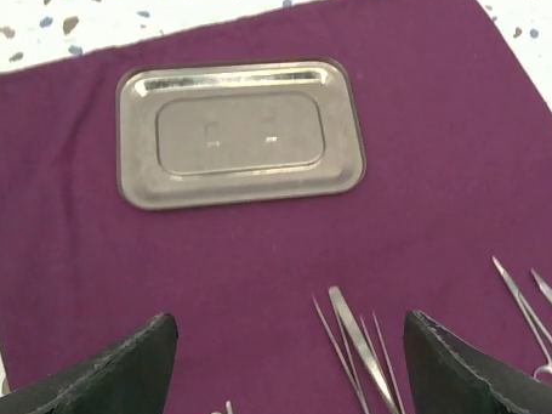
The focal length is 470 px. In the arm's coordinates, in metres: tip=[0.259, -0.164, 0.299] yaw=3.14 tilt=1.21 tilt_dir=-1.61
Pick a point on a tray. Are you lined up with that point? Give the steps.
Tray: pixel (210, 135)
Spot straight below the gripper: (275, 385)
Offset right in the picture ≈ -0.073 m
Offset up in the picture ≈ 0.246 m
Picture right, in the arm's axes = (cos(yaw), sin(yaw)) = (cos(3.14), sin(3.14)) = (-1.000, 0.002)
Picture up, in the arm's axes = (-sin(yaw), cos(yaw)) = (-0.002, -1.000)
Move = offset right × picture right + offset up × picture up = -0.073 × (-1.000, 0.002) + 0.246 × (-0.002, -1.000) = (0.073, -0.246) m
Target = tip + move = (0.259, -0.164) + (0.073, -0.246) = (0.332, -0.410) m
Distance to move = √(0.073² + (-0.246)²) = 0.257 m
Lined up (within 0.02 m)? 0.257 ≥ 0.02, so no
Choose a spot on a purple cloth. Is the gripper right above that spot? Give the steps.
Purple cloth: pixel (474, 176)
Spot straight below the gripper: (275, 385)
Offset right in the picture ≈ 0.207 m
Offset up in the picture ≈ 0.215 m
Picture right, in the arm's axes = (cos(yaw), sin(yaw)) = (cos(3.14), sin(3.14)) = (-1.000, 0.002)
Picture up, in the arm's axes = (-sin(yaw), cos(yaw)) = (-0.002, -1.000)
Move = offset right × picture right + offset up × picture up = 0.207 × (-1.000, 0.002) + 0.215 × (-0.002, -1.000) = (-0.207, -0.215) m
Target = tip + move = (0.259, -0.164) + (-0.207, -0.215) = (0.052, -0.379) m
Distance to move = √((-0.207)² + (-0.215)²) = 0.298 m
Lined up (within 0.02 m)? 0.298 ≥ 0.02, so no
